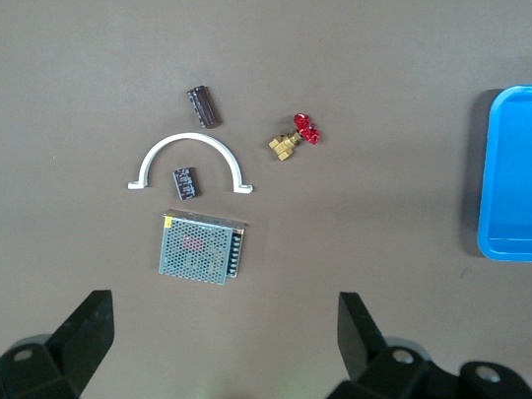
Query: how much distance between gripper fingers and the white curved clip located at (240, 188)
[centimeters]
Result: 43.7 centimeters from the fingertips.
